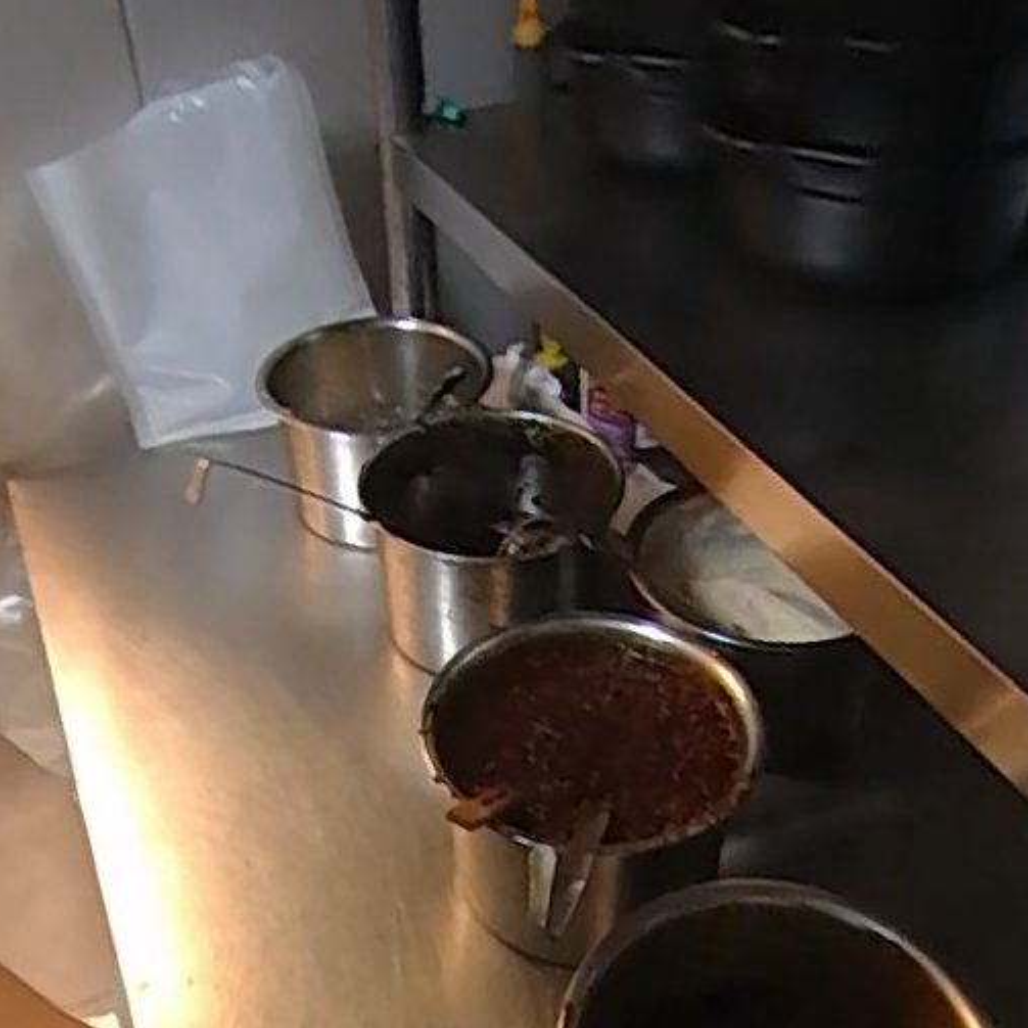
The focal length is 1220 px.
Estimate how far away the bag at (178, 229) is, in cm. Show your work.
Edges: (136, 114), (270, 424)
Actual span ~ 25.2 cm
Apparent span = sqrt((270 - 136)**2 + (424 - 114)**2) = 338 px
Distance = focal length * actual span / apparent span = 1220 * 25.2 / 338 = 91.0 cm
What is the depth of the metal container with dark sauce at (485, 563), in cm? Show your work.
Edges: (438, 417), (438, 674)
Actual span ~ 15.6 cm
Apparent span = 674 - 417 = 257 px
Distance = focal length * actual span / apparent span = 1220 * 15.6 / 257 = 74.1 cm
